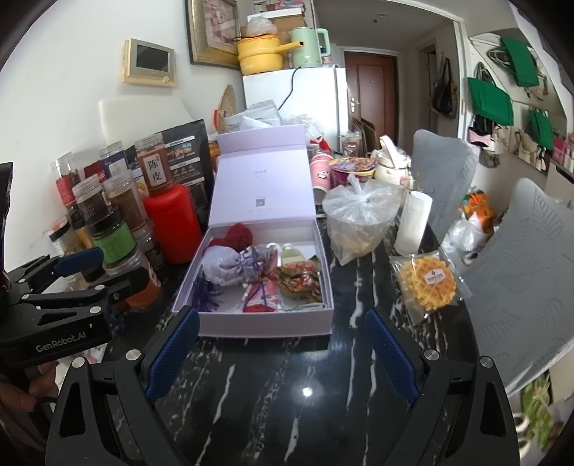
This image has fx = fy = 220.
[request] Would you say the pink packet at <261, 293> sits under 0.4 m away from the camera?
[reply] yes
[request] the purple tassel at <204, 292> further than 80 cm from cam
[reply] no
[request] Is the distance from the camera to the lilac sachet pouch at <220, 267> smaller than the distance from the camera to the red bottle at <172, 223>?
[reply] yes
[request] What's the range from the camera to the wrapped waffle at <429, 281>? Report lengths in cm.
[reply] about 28 cm
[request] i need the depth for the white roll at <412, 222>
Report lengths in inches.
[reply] about 14 in
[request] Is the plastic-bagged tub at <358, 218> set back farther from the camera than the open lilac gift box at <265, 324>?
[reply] yes
